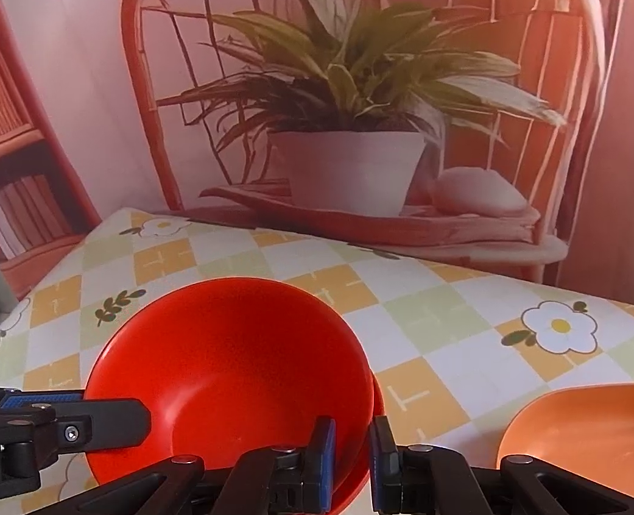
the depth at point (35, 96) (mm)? It's about 415 millimeters away.
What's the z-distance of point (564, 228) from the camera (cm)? It's about 39.5 centimeters away.
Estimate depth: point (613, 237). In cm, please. Depth: 37.8 centimeters.
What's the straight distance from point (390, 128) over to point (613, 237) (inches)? I get 9.5 inches.
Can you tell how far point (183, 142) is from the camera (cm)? Approximately 44.1 centimeters.
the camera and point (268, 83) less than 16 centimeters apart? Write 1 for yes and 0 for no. 0
